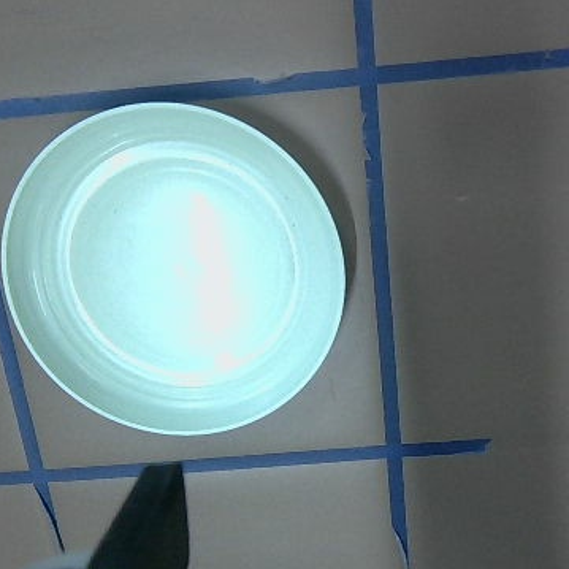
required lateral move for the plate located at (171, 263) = Left
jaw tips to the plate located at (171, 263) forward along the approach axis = 11.3 inches
